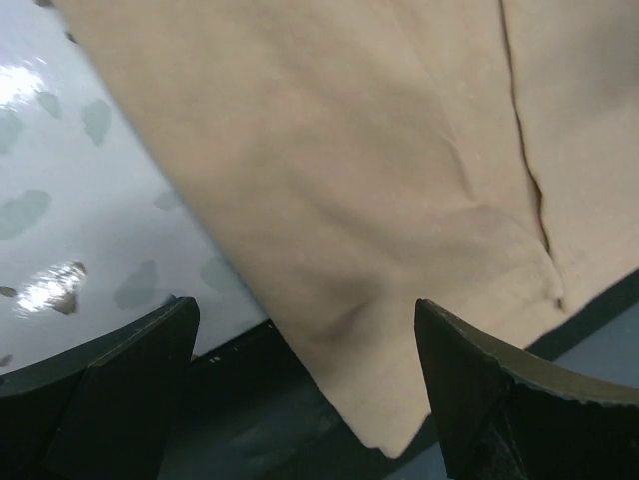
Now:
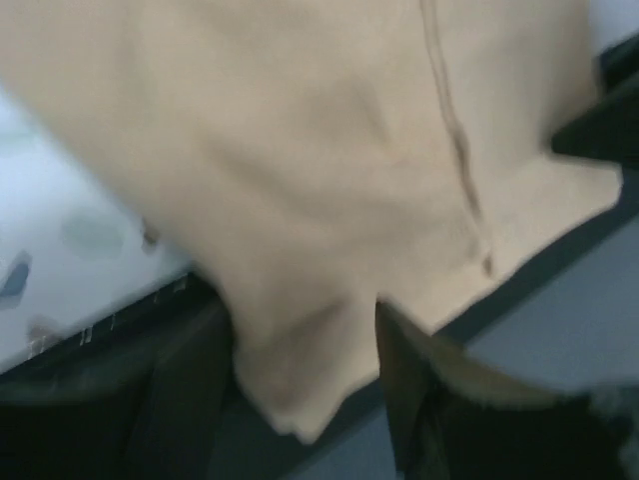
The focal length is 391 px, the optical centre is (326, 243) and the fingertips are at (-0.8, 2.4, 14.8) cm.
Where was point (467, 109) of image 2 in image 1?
[545, 164]
